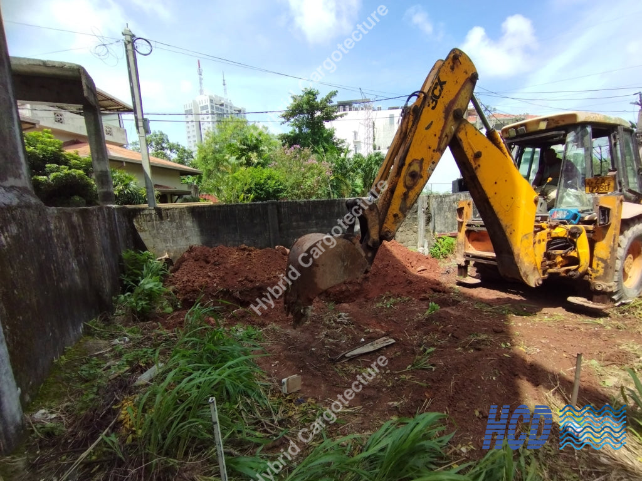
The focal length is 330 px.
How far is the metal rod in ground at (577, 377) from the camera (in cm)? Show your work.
Edges: (580, 353), (573, 406)
Actual span ≈ 37.4 cm
Span in pixels = √((580 - 573)² + (406 - 353)²) = 53 px
Depth = focal length · actual span / span in pixels = 330 · 37.4 / 53 = 232.9 cm
